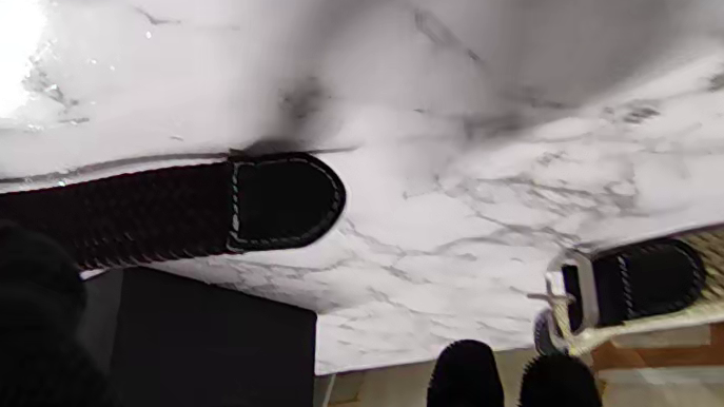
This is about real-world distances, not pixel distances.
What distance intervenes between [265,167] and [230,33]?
0.202 feet

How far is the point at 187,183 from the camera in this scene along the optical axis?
196 mm

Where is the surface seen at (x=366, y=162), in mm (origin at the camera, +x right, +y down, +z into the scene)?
(1, -13, 198)

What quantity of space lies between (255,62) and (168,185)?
69 millimetres

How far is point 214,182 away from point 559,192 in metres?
0.125

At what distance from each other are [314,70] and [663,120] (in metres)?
0.102

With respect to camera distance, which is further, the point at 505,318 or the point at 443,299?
the point at 505,318

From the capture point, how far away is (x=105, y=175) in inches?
8.15

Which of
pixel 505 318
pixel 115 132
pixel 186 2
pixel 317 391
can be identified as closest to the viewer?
pixel 186 2

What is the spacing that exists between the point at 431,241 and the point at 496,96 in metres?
0.115

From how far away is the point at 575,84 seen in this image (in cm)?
15.9

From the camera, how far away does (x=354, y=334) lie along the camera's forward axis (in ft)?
1.496

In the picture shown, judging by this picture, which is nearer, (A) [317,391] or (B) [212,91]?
(B) [212,91]

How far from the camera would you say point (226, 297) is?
0.339 m

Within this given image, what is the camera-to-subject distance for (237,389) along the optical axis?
33.4 cm

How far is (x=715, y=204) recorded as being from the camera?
0.746 ft

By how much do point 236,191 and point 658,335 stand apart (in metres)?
0.525

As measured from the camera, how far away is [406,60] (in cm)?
15.0

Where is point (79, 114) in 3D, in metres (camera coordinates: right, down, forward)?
(-0.086, -0.027, 0.171)

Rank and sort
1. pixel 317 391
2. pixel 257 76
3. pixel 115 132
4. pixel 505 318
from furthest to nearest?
pixel 317 391
pixel 505 318
pixel 115 132
pixel 257 76

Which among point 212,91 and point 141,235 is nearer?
point 212,91

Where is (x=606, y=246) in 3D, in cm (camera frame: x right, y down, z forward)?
(11.0, 2.0, 26.8)

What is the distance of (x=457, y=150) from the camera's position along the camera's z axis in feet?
0.625
